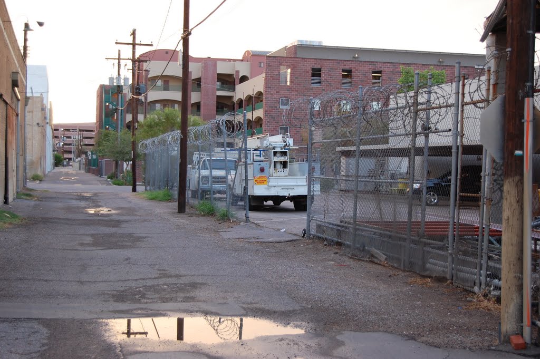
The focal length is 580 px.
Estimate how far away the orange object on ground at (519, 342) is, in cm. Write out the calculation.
Edge pixels: (509, 342), (525, 342)
Real size ≈ 14.8 cm
Size in pixels = 525 - 509 = 16 px
Distance from the camera = focal length * real size / size in pixels = 580 * 14.8 / 16 = 536.5 cm
